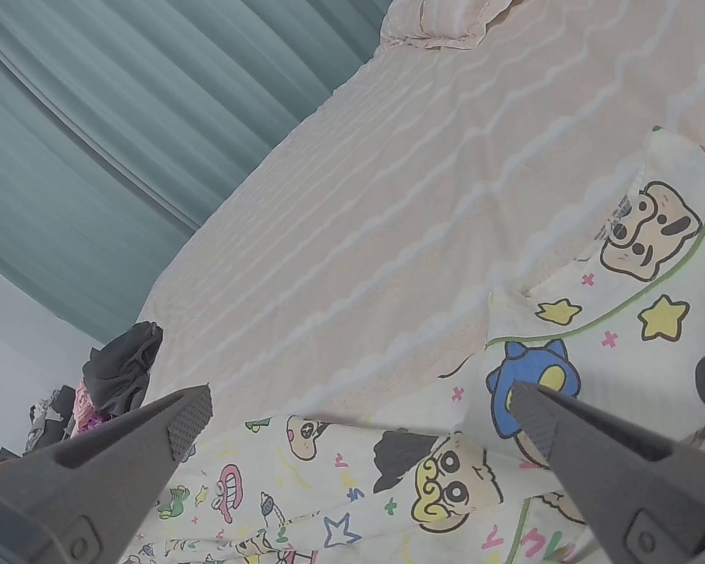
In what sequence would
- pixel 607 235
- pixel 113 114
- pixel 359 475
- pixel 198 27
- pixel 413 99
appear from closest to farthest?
pixel 607 235
pixel 359 475
pixel 413 99
pixel 198 27
pixel 113 114

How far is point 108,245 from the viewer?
1.661 meters

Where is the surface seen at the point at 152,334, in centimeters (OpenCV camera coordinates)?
(-49.9, 14.4, 72.2)

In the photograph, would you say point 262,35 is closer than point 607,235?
No

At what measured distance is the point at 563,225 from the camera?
0.172 meters

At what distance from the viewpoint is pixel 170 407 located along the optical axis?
7.6 centimetres

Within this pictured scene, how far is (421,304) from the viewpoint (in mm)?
228

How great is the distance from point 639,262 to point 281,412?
0.276m

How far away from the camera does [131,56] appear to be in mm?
1041

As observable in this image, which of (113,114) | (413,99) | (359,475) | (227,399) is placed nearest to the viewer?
(359,475)

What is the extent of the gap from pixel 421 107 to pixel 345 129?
252 mm

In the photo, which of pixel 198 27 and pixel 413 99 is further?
pixel 198 27

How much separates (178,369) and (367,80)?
0.837m

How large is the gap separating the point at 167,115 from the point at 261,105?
470 millimetres

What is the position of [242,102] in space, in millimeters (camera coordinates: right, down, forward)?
(-517, -820, 1278)

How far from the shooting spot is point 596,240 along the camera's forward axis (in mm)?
150

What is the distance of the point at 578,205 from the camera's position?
170mm

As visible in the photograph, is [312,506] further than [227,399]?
No

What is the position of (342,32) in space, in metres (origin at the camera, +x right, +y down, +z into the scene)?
(-0.045, -1.101, 1.151)

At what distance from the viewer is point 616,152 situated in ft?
0.525

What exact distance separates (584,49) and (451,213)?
23.0 cm

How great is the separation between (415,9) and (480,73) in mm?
424

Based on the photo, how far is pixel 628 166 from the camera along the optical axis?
151 mm
